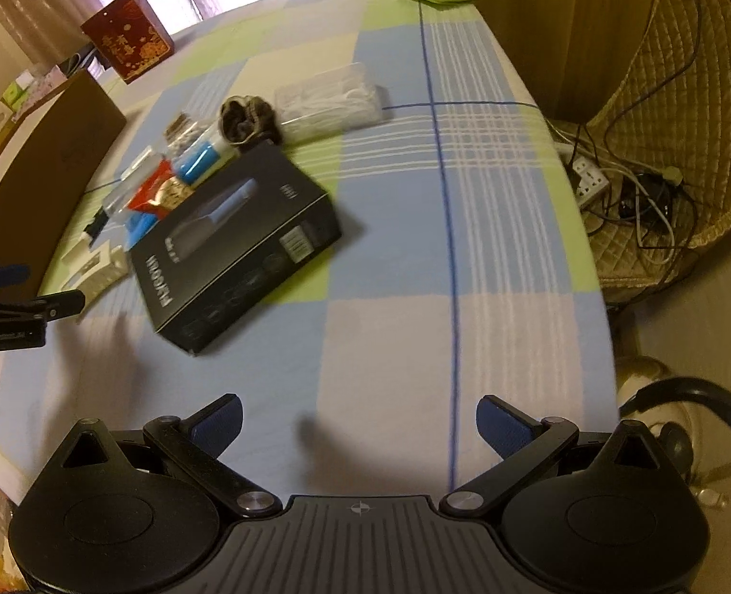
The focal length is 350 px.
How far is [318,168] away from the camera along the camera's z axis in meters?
0.269

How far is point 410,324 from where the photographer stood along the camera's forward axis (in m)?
0.204

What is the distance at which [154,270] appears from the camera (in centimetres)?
20.1

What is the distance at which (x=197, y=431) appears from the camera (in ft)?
0.296

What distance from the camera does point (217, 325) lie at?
0.216 meters

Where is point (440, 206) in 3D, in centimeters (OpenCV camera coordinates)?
(5.1, -6.2, 23.3)

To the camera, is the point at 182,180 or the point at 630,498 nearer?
the point at 630,498

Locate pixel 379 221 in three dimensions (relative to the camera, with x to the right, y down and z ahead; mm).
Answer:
(9, -51, 238)

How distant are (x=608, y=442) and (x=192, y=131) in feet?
1.175

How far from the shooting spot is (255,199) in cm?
20.6

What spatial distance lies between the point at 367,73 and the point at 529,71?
631 millimetres

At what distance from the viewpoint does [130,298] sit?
258mm

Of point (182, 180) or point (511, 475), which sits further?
point (182, 180)

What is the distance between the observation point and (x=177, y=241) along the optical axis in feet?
0.676

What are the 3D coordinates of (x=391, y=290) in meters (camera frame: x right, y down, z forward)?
(0.015, -0.004, 0.215)

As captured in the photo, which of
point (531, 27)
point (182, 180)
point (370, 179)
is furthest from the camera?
point (531, 27)

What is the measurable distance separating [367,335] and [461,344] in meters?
0.054

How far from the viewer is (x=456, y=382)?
0.186 meters

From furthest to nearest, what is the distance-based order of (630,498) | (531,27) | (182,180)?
(531,27)
(182,180)
(630,498)

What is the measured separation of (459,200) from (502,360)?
11.1 centimetres

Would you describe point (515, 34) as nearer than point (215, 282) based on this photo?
No

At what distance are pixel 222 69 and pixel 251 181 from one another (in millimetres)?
312

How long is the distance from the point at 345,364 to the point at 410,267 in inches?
2.81
